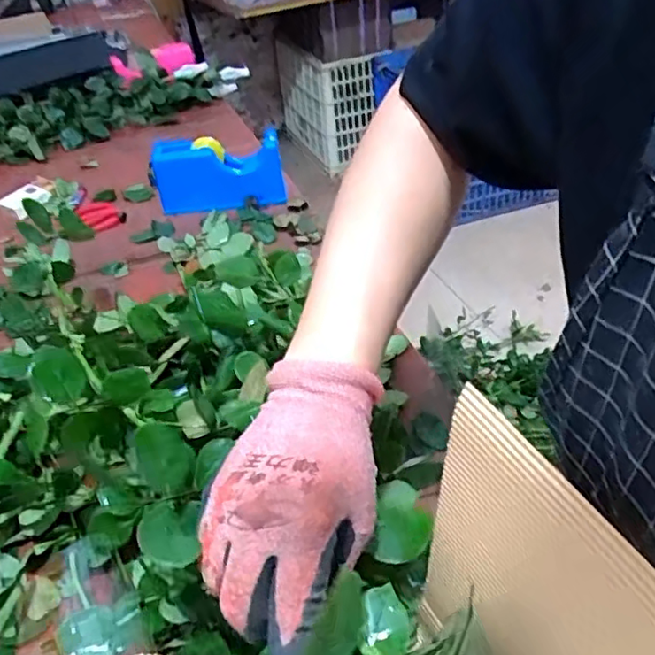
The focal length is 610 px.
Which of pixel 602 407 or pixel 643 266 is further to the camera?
pixel 602 407

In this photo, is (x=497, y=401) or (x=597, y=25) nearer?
(x=597, y=25)

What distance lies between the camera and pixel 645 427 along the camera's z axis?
215 mm

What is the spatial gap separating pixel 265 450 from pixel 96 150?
1299 mm

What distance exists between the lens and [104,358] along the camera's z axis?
513mm

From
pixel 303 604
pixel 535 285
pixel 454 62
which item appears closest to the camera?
pixel 303 604

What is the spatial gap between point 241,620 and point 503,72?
0.928 feet

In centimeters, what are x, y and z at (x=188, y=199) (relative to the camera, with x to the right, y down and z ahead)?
(-23.4, -21.6, 103.4)

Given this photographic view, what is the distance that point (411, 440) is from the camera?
1.893 ft

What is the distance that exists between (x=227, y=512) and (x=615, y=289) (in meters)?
0.196

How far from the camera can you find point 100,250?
918 mm

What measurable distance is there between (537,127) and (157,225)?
79.0 cm

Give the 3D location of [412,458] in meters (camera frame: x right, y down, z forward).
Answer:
(0.078, 0.120, 0.563)

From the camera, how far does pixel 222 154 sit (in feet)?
3.303

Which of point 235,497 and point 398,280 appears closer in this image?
point 235,497

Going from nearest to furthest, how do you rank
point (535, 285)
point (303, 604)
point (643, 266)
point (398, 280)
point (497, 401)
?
point (643, 266)
point (303, 604)
point (398, 280)
point (497, 401)
point (535, 285)

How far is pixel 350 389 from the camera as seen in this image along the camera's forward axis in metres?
0.321

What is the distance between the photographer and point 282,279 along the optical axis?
0.562 meters

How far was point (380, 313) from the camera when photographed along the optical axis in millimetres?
349

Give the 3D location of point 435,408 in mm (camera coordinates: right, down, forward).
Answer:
(108, 81, 609)

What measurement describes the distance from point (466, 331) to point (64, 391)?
1.781 meters

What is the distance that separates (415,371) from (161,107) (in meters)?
1.196

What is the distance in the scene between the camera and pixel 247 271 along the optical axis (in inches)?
22.50
